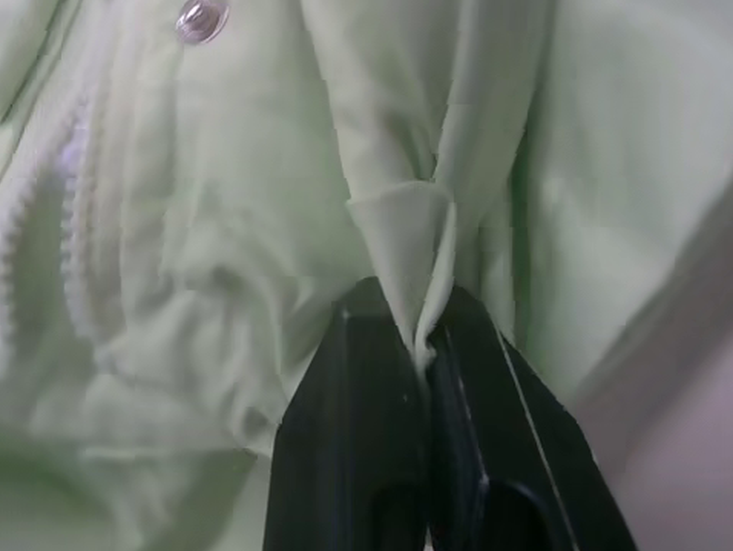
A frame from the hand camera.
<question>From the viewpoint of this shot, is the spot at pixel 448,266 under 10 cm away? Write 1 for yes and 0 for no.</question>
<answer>1</answer>
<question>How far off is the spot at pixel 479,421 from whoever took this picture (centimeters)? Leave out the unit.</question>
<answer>6.3</answer>
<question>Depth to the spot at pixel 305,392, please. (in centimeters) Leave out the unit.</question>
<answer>7.1</answer>
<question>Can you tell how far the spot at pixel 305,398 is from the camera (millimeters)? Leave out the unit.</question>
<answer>69</answer>
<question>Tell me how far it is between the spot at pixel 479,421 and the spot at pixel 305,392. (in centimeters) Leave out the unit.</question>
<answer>2.0</answer>
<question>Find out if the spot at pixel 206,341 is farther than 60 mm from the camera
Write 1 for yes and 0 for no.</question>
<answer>1</answer>
